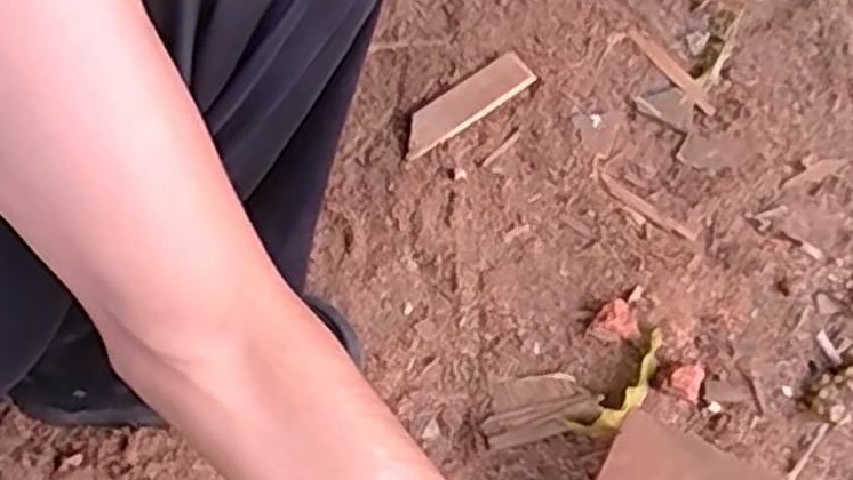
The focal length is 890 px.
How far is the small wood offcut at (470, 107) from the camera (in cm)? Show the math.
Endpoints: (404, 156), (532, 71)
True size ~ 13.3 cm
Size in the image = sqrt((532 - 404)**2 + (156 - 71)**2) = 154 px
Depth = focal length * true size / size in the image = 890 * 13.3 / 154 = 76.9 cm
